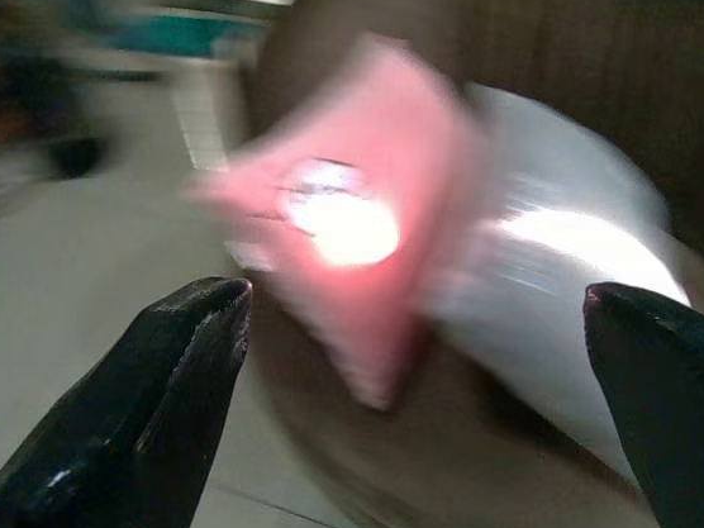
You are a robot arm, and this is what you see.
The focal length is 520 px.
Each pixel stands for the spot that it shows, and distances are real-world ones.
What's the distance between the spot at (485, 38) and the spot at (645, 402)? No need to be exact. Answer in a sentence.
The estimated distance from the spot at (645, 402) to the spot at (485, 38) is 76 centimeters.

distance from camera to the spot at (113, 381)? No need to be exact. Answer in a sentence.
The spot at (113, 381) sits 7 centimeters from the camera.

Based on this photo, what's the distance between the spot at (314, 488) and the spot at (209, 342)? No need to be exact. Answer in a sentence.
A string stretched from the spot at (314, 488) to the spot at (209, 342) would measure 86 centimeters.

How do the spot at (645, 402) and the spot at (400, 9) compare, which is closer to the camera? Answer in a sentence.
The spot at (645, 402) and the spot at (400, 9) differ in depth, and the closer of them is the spot at (645, 402).

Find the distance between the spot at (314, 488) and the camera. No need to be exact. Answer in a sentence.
In this image, the depth of the spot at (314, 488) is roughly 87 centimeters.

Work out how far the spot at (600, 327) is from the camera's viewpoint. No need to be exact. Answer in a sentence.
The z-distance from the camera to the spot at (600, 327) is 10 centimeters.

